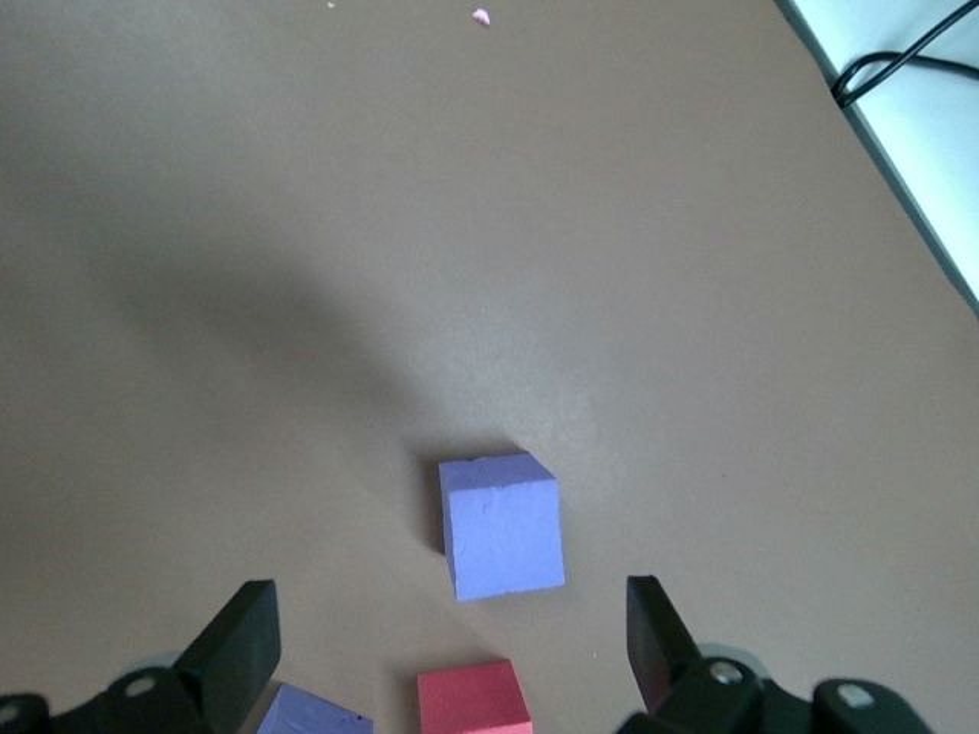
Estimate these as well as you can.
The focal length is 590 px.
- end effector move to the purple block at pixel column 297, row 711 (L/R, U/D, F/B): 10 cm to the left, 16 cm down, 16 cm forward
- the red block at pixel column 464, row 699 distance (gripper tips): 22 cm
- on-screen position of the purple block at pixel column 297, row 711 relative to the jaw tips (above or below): below
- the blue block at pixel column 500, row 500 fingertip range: 15 cm
